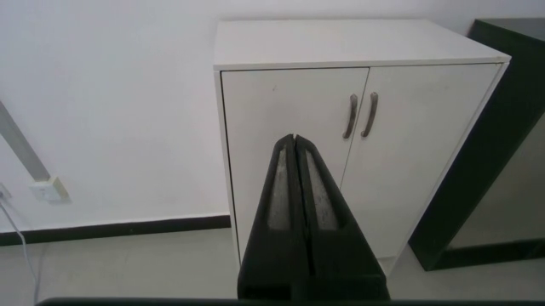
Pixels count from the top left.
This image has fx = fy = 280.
Operator: What's the camera's distance to pixel (35,264)? Don't use digits.
Robot: One hundred four centimetres.
Operator: Find how much deeper pixel (494,284) is than pixel (269,38) in this image. Don't use digits.
Robot: Fifty centimetres.
Operator: Tell me the distance between pixel (233,198) and pixel (35,264). Don't use digits.
Robot: Ninety-six centimetres.
Operator: Tell me the distance from the camera to pixel (83,14). Don't use digits.
Robot: Sixty-four centimetres.
Operator: Determine whether pixel (184,196) is positioned at a distance of less than 70 centimetres from the camera. Write 1 for yes and 0 for no.
Robot: 0
Operator: How far is pixel (83,14) located from pixel (175,141)? Don't use digits.
Robot: Forty centimetres.
